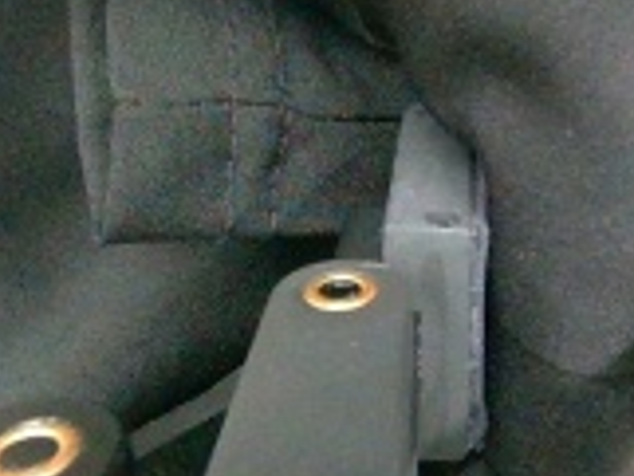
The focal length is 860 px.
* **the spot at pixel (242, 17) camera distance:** 3.4 inches
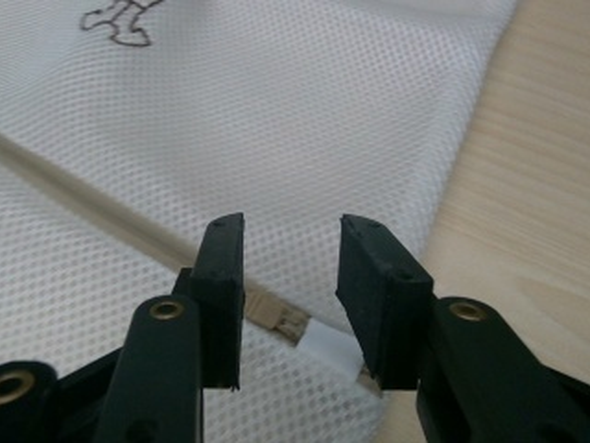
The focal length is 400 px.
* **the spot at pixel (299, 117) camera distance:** 8.1 inches
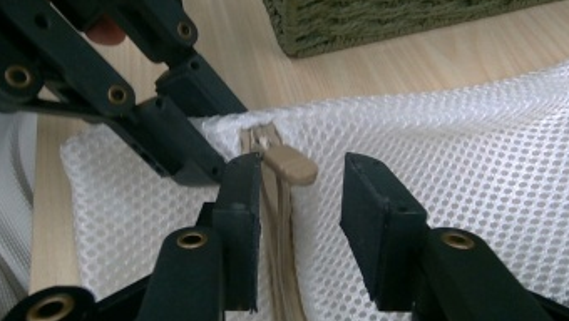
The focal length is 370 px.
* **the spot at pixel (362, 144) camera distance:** 5.2 inches
